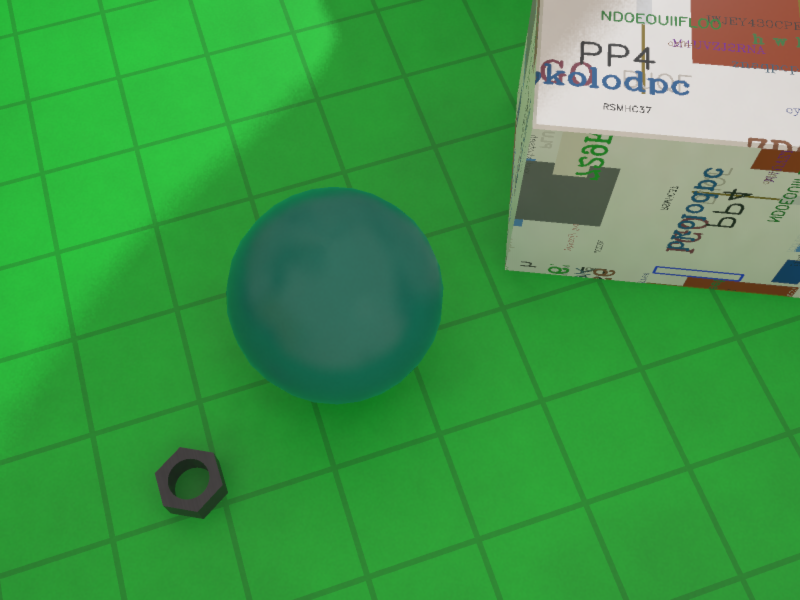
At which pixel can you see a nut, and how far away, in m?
(177, 468), 0.249 m

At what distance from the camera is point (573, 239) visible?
0.851ft

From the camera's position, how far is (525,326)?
0.27m

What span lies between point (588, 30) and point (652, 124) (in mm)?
31

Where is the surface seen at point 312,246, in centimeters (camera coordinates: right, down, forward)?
(-2.1, -1.3, 22.0)

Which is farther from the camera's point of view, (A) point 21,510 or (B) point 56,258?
(B) point 56,258

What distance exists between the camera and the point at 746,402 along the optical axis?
0.857 feet

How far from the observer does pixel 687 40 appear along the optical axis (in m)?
0.23

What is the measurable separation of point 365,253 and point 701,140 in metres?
0.08

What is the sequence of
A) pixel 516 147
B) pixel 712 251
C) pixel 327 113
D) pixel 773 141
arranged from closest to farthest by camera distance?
pixel 773 141 < pixel 712 251 < pixel 516 147 < pixel 327 113

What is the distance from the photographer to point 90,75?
1.033 feet

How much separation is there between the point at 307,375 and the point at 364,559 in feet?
0.18

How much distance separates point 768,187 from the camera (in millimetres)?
227

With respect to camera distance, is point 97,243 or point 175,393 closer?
point 175,393

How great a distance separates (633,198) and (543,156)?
29 mm

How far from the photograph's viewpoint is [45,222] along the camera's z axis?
0.950 feet

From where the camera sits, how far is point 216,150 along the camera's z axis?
11.84 inches

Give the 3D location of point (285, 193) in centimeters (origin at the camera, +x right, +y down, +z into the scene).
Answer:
(-3.6, -3.4, 29.3)
